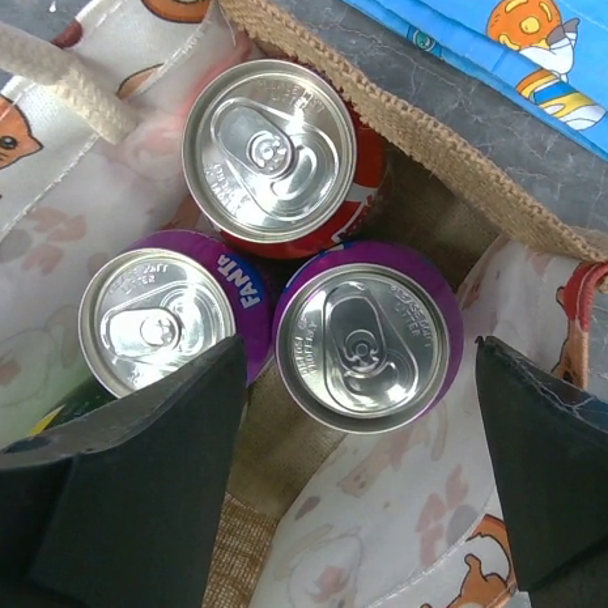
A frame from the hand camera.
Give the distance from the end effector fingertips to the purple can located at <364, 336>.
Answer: 0.7cm
